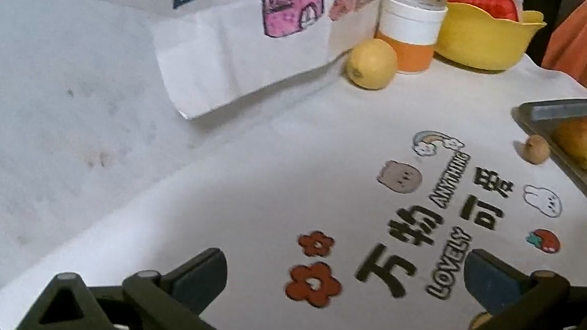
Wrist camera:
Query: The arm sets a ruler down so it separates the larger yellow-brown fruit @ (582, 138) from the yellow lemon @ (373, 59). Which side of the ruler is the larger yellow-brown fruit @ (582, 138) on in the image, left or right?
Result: Right.
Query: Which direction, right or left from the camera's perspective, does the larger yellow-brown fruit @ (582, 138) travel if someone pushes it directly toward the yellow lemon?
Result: Left.
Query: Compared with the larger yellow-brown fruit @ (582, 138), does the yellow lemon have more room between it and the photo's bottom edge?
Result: Yes.
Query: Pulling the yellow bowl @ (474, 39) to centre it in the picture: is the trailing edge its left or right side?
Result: Right.
